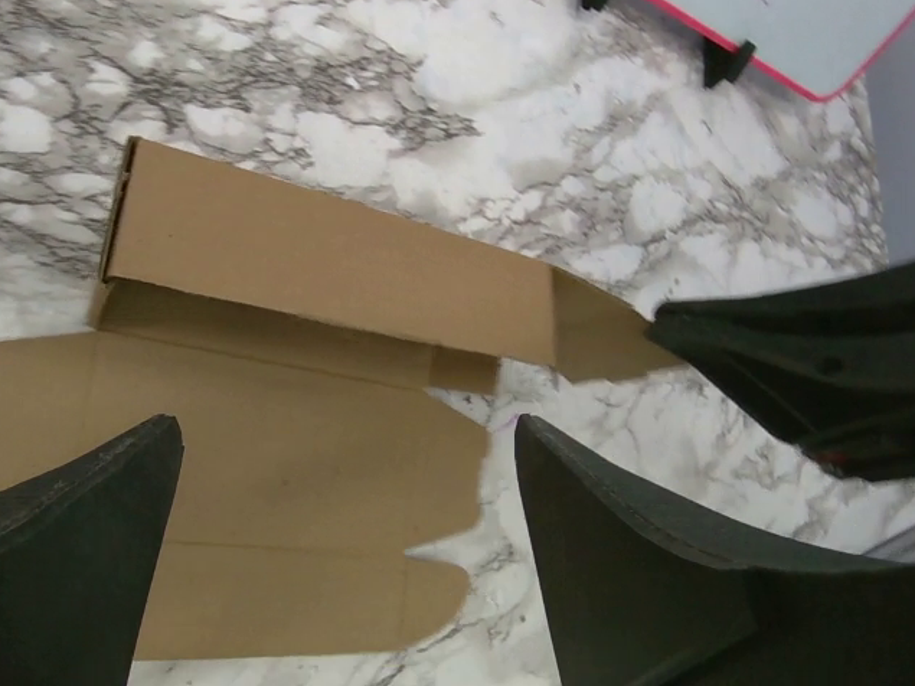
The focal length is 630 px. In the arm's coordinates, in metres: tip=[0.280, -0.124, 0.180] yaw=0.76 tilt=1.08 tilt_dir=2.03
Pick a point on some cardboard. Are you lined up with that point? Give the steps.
Cardboard: at (291, 306)
Going straight down, the gripper lands at: (185, 429)
Offset right in the image ≈ 0.014 m
Offset up in the image ≈ 0.043 m
Image right, in the arm's axes = (cos(yaw), sin(yaw)) = (cos(0.76), sin(0.76)) = (0.725, 0.689)
Image up, in the arm's axes = (-sin(yaw), cos(yaw)) = (-0.689, 0.725)
Move = offset right × image right + offset up × image up = 0.014 × (0.725, 0.689) + 0.043 × (-0.689, 0.725) = (-0.019, 0.041) m
Target = tip + move = (0.280, -0.124) + (-0.019, 0.041) = (0.261, -0.083) m
Length of the move = √((-0.019)² + 0.041²) = 0.045 m
Lined up (within 0.02 m)? 0.045 ≥ 0.02, so no
